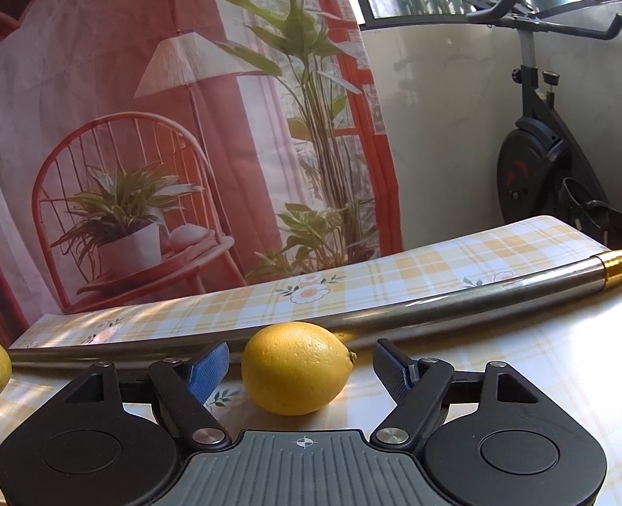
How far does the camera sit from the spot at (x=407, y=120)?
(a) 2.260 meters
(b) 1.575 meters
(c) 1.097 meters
c
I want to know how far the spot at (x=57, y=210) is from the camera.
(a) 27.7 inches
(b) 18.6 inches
b
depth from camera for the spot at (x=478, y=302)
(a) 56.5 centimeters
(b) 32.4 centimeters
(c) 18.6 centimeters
c
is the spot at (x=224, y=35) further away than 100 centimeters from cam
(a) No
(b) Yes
a
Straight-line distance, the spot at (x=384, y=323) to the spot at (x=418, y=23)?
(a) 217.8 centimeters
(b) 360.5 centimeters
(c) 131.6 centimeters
c
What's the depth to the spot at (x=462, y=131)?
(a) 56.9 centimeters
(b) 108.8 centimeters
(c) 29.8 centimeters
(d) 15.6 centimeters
b
